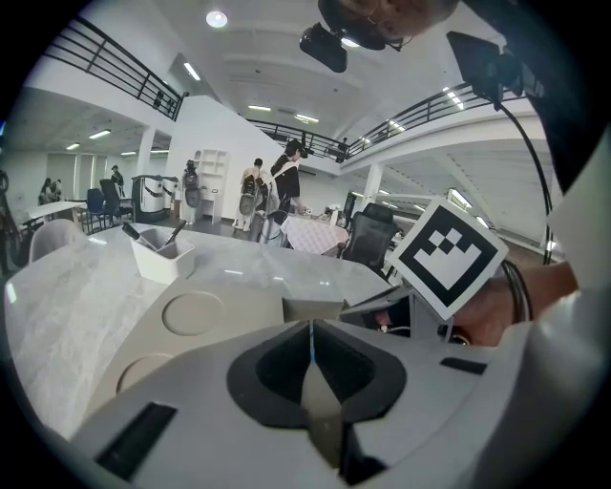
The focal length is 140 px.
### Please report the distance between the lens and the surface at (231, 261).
Approx. 15.4 inches

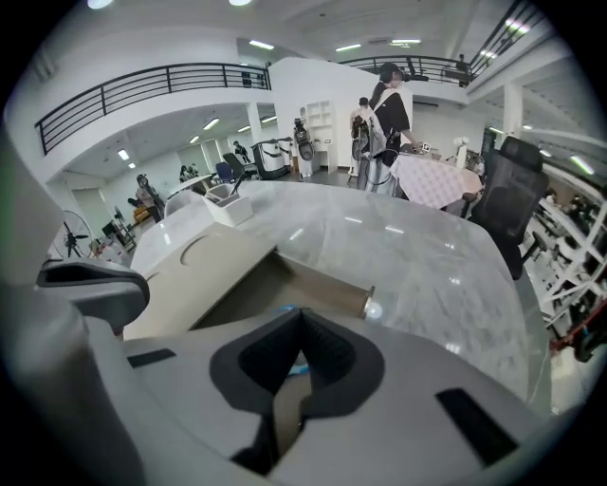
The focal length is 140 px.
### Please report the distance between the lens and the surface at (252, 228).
Approx. 13.2 inches

